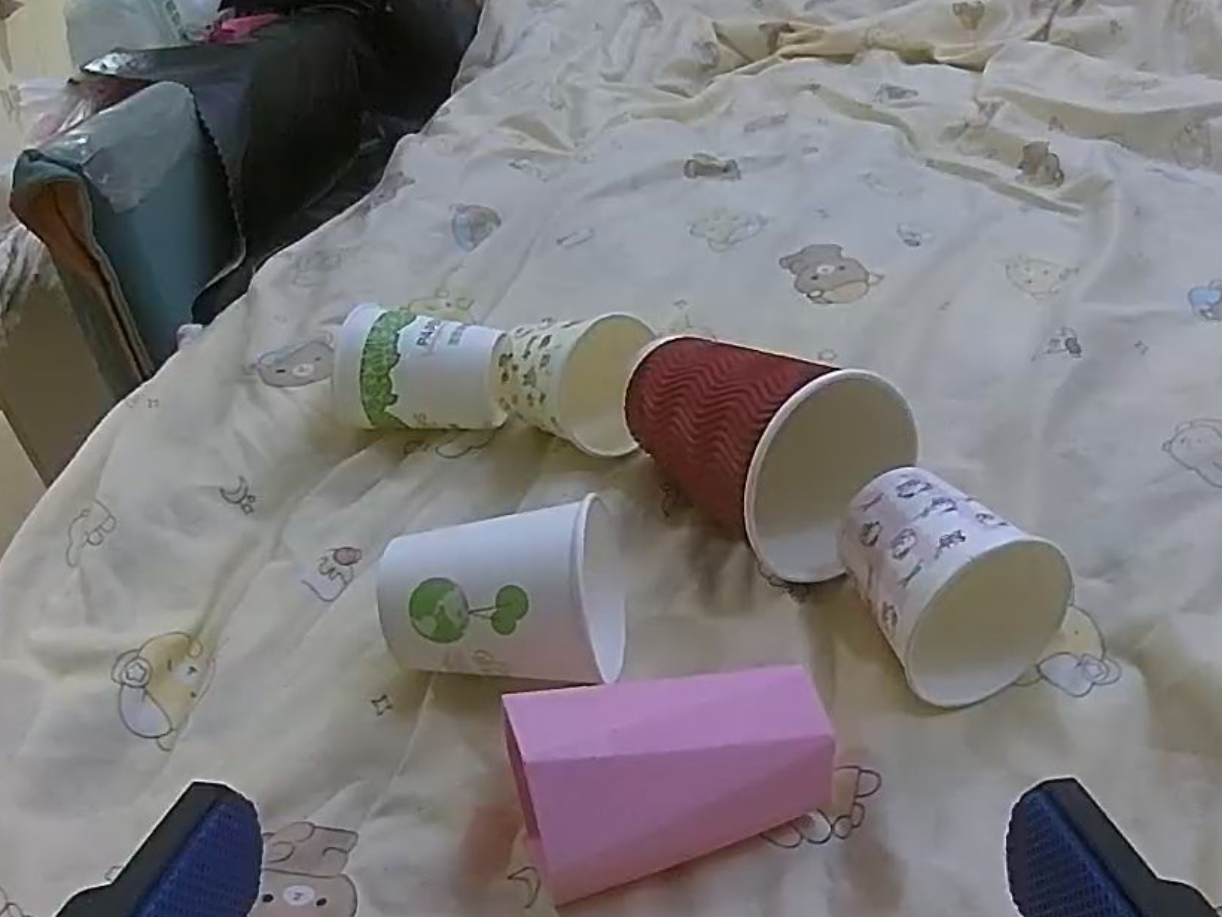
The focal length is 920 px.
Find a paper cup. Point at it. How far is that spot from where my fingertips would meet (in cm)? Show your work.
Where the fingertips would meet: at (640, 782), depth: about 12.9 cm
Paper cup: at (963, 591), depth: about 28.3 cm
Forward = object depth - fingertip depth = 28.3 - 12.9 = 15.4 cm
Right of the fingertips: about 10.6 cm
Down from the fingertips: about -1.7 cm
Distance = sqrt(forward^2 + right^2 + down^2) = sqrt(15.4^2 + 10.6^2 + (-1.7)^2) = 18.8 cm
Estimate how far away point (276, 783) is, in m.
0.324
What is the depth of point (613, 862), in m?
0.255
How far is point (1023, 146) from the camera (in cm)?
68.6
